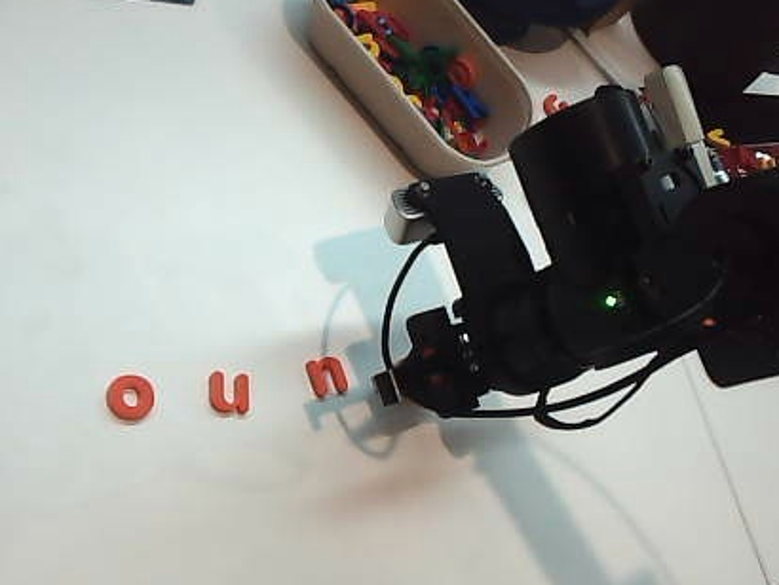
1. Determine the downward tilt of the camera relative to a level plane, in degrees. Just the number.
51
